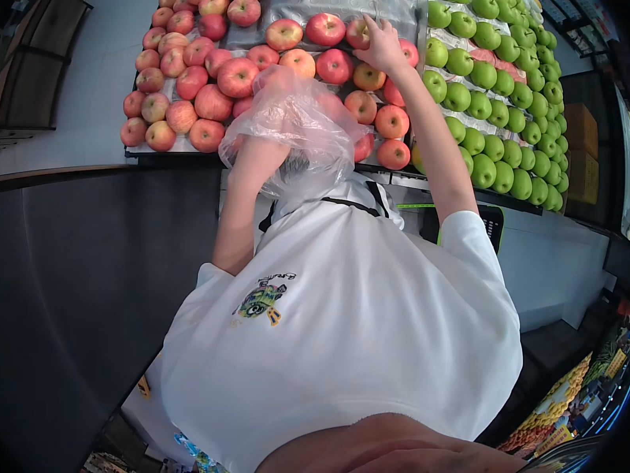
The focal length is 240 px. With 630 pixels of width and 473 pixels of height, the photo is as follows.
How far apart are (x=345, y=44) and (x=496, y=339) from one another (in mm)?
608

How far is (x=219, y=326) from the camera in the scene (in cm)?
23.6

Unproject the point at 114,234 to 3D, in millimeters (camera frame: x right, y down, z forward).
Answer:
(-593, 5, 540)

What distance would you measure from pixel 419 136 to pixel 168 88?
618 mm

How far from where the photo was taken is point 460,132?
471 mm

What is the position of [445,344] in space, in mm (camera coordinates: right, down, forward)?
(130, 108, 198)

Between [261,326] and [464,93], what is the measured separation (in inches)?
24.77

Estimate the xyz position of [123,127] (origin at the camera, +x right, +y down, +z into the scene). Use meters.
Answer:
(-0.480, -0.270, 0.424)

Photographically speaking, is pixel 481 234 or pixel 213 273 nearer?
pixel 481 234

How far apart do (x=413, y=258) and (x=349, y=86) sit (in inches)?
16.53

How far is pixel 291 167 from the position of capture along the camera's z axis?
0.443 metres

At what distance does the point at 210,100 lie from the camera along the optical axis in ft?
1.375

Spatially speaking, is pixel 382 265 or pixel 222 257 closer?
pixel 382 265

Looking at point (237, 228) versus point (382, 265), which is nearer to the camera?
point (382, 265)

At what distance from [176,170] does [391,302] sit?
0.996m

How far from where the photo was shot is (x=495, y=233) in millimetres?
1213

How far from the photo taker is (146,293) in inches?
28.29

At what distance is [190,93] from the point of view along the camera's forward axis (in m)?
0.428

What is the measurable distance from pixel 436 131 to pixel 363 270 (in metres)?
0.254

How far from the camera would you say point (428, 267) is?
0.287m

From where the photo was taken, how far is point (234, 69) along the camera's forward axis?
1.197ft
